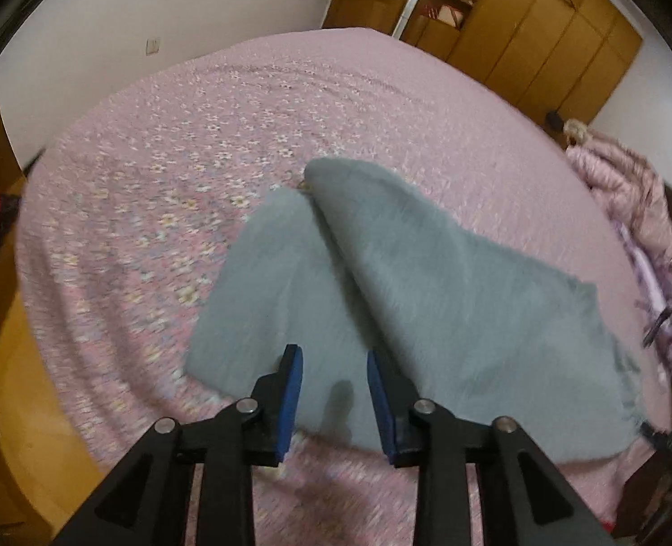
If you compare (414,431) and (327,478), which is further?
(327,478)

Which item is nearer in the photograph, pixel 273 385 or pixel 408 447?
pixel 408 447

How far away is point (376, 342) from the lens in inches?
6.24

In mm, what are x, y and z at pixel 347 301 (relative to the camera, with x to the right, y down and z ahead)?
(7, 17, 166)

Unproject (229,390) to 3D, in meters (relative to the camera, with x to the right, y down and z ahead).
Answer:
(-0.056, 0.061, 0.127)

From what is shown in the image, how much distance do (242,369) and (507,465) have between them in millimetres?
127

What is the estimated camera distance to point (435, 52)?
1518 mm

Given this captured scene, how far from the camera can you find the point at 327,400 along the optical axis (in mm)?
139

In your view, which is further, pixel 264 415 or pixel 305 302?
pixel 305 302

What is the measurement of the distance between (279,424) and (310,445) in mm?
71

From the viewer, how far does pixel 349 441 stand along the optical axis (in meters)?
0.13

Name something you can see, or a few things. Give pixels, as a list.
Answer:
- pink padded jacket (622,186)
- pink flowered bedspread (163,165)
- white wall (163,16)

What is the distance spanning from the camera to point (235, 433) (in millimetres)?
65

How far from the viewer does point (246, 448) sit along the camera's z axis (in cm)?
6.4

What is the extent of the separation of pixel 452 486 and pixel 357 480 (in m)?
0.10

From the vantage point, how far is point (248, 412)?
0.07m

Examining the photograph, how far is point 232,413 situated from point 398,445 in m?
0.05

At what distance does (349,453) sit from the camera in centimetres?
13.0
